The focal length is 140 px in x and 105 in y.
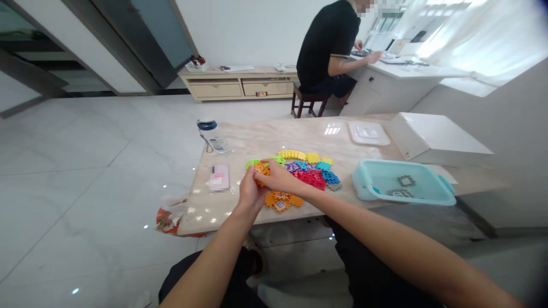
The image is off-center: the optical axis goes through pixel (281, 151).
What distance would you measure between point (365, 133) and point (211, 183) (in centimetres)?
84.2

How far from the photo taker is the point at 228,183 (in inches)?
20.96

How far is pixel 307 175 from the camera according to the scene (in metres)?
0.528

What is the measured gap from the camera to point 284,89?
1.830 m

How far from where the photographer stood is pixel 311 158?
2.041 feet

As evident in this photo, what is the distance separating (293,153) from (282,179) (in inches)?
13.19

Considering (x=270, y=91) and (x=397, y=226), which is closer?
(x=397, y=226)

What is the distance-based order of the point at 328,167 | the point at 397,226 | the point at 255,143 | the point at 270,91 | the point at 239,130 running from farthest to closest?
the point at 270,91 → the point at 239,130 → the point at 255,143 → the point at 328,167 → the point at 397,226

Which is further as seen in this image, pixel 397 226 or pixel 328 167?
pixel 328 167

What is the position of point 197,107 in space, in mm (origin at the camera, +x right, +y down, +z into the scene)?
(-1114, -770, 1800)

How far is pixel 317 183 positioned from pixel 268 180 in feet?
0.890

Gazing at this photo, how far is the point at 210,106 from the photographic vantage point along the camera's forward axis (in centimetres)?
183.7

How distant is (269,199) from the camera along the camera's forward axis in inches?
18.77

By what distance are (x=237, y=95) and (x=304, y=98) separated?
1010 millimetres

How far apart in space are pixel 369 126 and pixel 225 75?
1592 millimetres

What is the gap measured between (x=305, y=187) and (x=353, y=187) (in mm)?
343

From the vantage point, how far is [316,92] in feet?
3.586

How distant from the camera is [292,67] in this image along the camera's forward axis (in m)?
1.597

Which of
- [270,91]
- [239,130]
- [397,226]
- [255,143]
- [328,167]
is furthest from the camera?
[270,91]

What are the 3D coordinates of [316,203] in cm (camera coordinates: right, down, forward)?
(7.2, 13.8, 27.4)

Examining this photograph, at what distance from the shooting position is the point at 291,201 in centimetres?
47.2

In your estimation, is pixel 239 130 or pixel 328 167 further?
pixel 239 130

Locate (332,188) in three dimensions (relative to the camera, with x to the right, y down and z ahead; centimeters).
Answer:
(19.8, 18.5, 51.7)
